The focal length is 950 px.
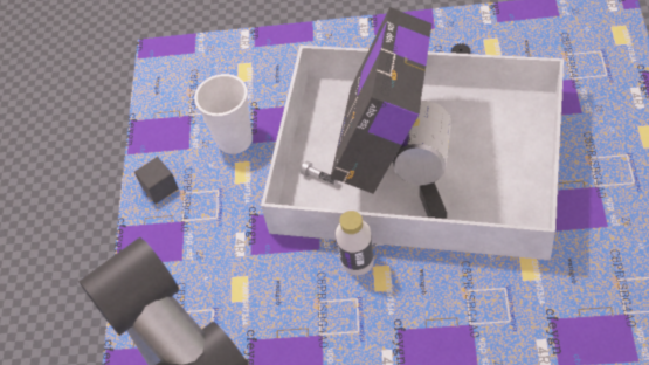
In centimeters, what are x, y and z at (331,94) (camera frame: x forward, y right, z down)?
(153.0, 1.1, -14.1)

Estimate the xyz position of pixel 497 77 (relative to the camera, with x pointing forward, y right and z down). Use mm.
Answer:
(1477, 266, -161)

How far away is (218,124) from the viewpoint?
1412 millimetres

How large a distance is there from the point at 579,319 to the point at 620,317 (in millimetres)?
53

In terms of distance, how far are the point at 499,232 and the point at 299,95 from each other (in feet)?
1.332

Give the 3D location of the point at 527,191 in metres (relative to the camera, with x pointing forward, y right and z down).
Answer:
(1.387, 0.294, 0.013)

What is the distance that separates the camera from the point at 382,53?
128.9 centimetres

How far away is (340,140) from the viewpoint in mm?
1359

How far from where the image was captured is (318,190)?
142.8 centimetres

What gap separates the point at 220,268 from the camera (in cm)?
137.4

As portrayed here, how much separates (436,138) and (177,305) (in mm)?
552

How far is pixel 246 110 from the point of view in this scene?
142.1 cm

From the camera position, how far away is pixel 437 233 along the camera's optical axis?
131.7cm

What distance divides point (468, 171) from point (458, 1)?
1120mm

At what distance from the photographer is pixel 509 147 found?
4.703ft

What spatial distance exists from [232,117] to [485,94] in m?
0.400

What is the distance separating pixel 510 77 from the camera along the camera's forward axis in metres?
1.473
